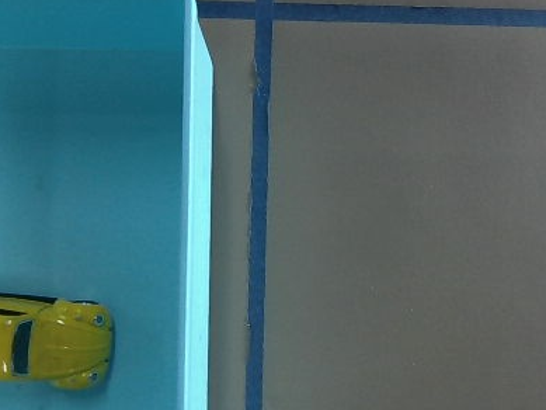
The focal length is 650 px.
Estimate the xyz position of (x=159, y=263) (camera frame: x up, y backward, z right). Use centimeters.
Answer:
(-3.4, -38.5, -6.6)

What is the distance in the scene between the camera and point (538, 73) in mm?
368

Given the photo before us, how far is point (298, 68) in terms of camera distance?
0.380 meters

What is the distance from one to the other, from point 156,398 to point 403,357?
0.146 metres

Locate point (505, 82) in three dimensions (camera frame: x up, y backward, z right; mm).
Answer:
(72, -370, 136)

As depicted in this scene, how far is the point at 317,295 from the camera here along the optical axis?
1.245 feet

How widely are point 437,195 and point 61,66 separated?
9.08 inches

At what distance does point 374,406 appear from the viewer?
376mm

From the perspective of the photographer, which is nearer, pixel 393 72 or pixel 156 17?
pixel 156 17

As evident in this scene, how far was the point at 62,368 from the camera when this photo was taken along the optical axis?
0.359m

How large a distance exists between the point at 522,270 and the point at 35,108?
0.299 m

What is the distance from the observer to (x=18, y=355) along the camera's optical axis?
13.90 inches

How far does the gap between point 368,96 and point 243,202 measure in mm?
96

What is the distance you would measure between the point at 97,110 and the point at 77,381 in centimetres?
15.3

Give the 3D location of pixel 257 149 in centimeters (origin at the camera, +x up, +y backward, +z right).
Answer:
(3.2, -38.2, -0.9)

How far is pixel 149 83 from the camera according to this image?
0.386 meters

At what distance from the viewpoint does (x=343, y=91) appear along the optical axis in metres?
0.378

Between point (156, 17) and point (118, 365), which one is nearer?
point (156, 17)

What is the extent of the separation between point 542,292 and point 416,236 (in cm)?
8.2

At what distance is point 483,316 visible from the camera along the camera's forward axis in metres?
0.371
